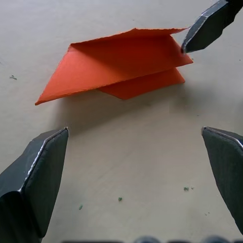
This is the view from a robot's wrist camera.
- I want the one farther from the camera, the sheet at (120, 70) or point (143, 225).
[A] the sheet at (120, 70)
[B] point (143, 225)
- A
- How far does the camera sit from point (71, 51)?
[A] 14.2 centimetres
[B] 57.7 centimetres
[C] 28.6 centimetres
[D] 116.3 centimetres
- A
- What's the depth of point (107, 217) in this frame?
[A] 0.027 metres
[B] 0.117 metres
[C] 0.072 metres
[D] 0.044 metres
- B
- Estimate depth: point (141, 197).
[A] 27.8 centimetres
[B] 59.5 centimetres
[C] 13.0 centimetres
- C
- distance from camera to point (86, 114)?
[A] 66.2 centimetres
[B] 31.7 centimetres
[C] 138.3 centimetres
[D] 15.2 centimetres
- D
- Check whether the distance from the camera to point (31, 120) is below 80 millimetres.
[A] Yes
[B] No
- B
